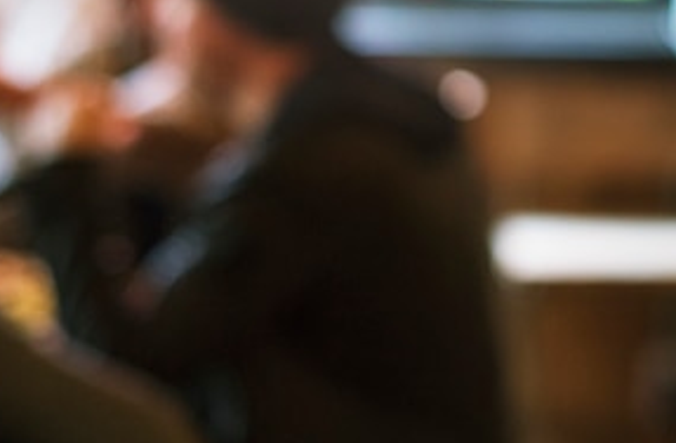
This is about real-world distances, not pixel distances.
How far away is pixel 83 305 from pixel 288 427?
1.38 ft

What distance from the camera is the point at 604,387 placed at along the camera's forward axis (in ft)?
19.4

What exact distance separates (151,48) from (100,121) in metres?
1.11

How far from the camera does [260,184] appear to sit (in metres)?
2.84

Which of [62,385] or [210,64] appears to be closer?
[62,385]

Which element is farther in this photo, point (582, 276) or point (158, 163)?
point (582, 276)

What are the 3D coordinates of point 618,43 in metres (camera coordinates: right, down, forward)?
(0.81, -0.52, 6.04)

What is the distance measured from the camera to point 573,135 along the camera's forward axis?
19.4 ft

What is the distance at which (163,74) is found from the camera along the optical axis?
3.70m

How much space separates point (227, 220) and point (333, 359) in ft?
0.80

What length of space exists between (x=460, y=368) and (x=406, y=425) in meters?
0.13

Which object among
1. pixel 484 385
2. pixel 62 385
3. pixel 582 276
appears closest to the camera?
pixel 62 385

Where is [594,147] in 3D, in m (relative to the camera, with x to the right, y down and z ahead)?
(0.73, -0.21, 5.94)

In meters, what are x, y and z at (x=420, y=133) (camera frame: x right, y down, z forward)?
(0.11, -0.12, 2.89)

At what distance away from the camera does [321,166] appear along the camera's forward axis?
284 cm

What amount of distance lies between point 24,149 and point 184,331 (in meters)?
1.76

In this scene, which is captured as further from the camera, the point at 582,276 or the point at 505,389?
the point at 582,276

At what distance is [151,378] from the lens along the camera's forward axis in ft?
9.58

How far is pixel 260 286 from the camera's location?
282cm

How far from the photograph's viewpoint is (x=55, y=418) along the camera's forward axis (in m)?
2.40

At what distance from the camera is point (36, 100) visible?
13.7ft

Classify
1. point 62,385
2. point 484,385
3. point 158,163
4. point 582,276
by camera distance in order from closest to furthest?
1. point 62,385
2. point 484,385
3. point 158,163
4. point 582,276

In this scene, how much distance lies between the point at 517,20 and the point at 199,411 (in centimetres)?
346
